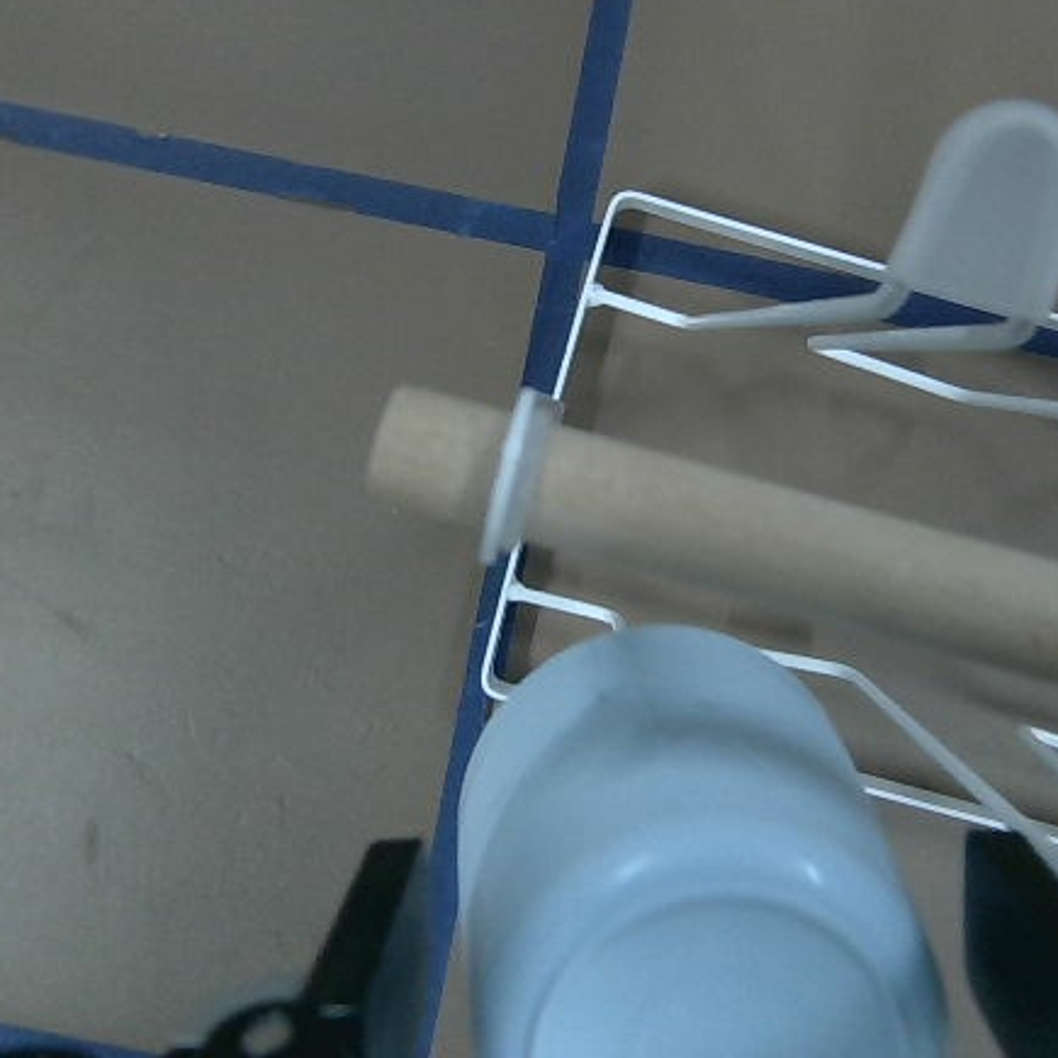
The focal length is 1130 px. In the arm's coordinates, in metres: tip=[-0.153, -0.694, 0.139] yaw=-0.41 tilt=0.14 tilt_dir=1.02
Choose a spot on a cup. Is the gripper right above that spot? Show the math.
Cup: at (677, 864)
Going straight down, the gripper lands at: (691, 881)
Offset right in the image ≈ -0.002 m
Offset up in the image ≈ 0.008 m
Image right, in the arm's axes = (cos(yaw), sin(yaw)) = (cos(-0.41), sin(-0.41)) = (0.917, -0.399)
Image up, in the arm's axes = (-sin(yaw), cos(yaw)) = (0.399, 0.917)
Move = offset right × image right + offset up × image up = -0.002 × (0.917, -0.399) + 0.008 × (0.399, 0.917) = (0.001, 0.008) m
Target = tip + move = (-0.153, -0.694) + (0.001, 0.008) = (-0.152, -0.686) m
Distance to move = √(0.001² + 0.008²) = 0.008 m
Lined up (within 0.02 m)? 0.008 < 0.02, so yes
